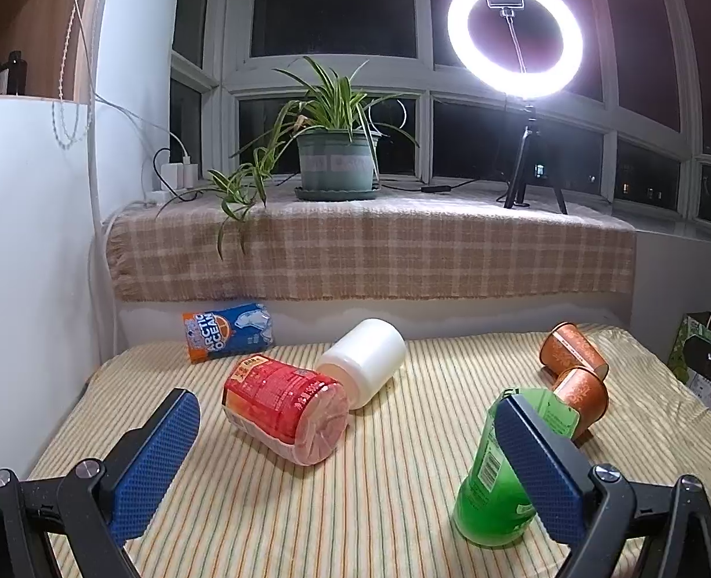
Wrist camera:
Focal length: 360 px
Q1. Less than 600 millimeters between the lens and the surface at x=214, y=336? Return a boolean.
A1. True

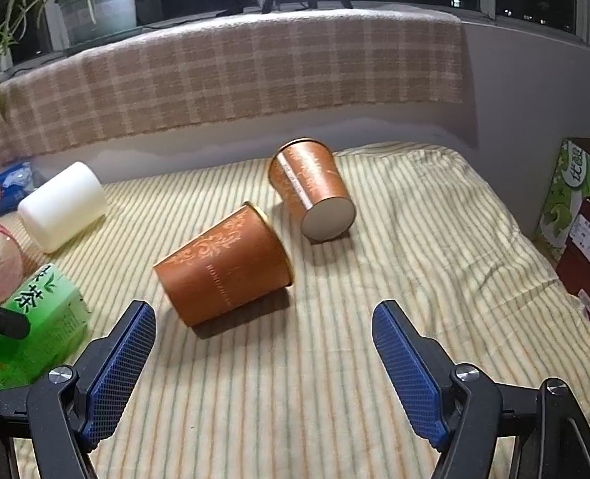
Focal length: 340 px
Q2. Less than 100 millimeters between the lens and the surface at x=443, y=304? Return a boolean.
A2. False

